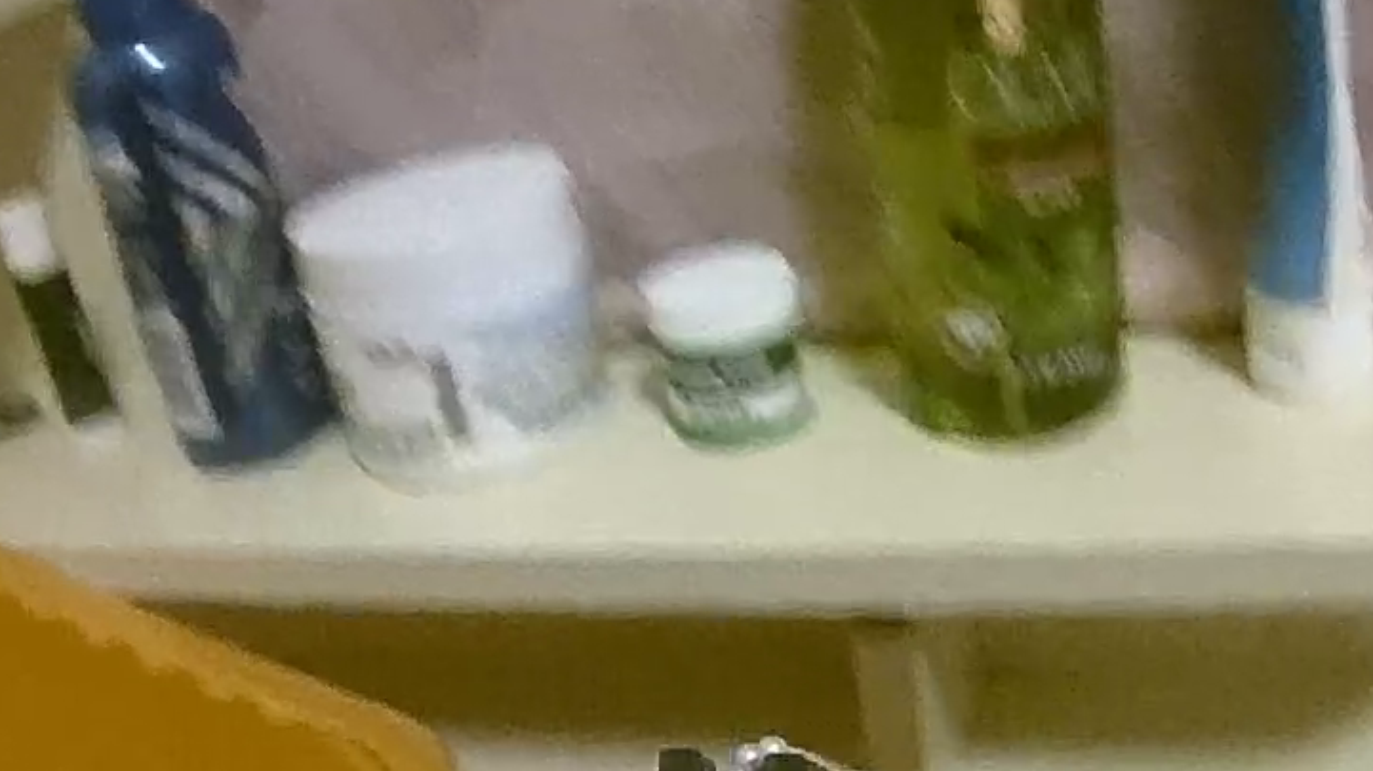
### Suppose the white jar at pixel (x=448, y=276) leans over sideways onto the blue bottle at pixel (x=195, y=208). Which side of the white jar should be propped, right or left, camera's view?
left

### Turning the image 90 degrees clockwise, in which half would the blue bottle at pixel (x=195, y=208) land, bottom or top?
top

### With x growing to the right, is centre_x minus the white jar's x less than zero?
no

